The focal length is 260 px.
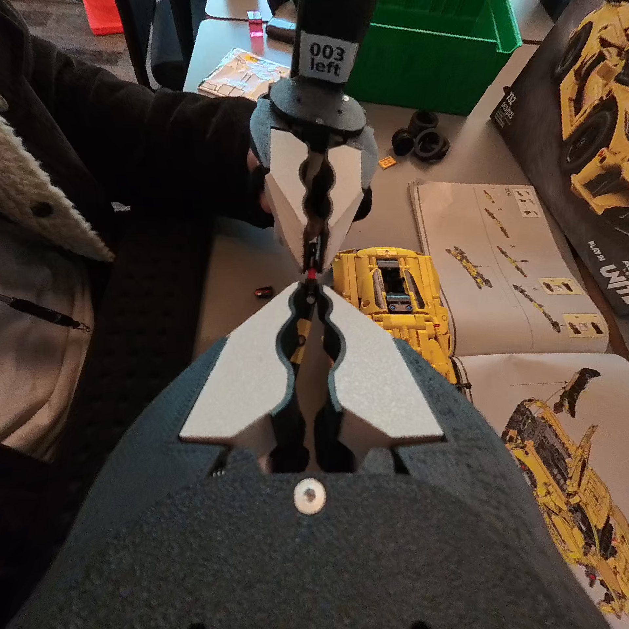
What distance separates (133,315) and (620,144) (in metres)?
0.58

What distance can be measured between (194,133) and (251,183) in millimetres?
133

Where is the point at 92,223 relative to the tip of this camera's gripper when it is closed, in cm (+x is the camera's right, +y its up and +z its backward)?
(-23.5, 8.2, -12.8)

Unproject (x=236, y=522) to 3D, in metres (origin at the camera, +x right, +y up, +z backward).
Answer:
(-0.014, -0.036, -0.046)

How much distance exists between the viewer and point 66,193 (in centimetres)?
25.0

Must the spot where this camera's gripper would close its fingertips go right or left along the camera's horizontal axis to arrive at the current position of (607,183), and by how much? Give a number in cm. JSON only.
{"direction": "right", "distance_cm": 36.2}

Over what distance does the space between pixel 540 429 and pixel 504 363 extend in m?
0.07

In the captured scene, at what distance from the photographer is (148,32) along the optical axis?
0.83 meters

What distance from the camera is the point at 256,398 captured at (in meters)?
0.07

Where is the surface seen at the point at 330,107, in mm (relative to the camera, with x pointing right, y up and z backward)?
(11, 152, -194)

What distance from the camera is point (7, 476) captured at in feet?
0.68

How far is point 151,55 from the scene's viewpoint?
2.759 feet

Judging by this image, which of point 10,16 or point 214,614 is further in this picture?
point 10,16

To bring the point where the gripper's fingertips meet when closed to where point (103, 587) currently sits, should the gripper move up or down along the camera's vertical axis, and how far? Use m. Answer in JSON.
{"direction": "down", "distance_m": 0.056}

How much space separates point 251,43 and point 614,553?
87.8 centimetres

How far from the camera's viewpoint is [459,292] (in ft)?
1.07

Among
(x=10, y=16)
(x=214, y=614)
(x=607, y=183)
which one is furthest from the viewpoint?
(x=607, y=183)

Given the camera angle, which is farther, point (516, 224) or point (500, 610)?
point (516, 224)

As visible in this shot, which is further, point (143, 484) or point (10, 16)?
point (10, 16)

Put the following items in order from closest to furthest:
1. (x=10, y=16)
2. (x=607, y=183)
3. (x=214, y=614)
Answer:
(x=214, y=614)
(x=10, y=16)
(x=607, y=183)

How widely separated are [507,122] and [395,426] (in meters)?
0.58

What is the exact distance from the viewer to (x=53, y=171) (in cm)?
23.9

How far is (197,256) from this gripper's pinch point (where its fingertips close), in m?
0.22

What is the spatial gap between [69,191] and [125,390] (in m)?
0.20

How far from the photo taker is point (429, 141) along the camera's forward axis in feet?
1.37

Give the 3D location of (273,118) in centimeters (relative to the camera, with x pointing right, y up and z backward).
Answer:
(-2.8, 13.4, -18.1)

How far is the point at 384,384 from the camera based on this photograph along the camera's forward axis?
77mm
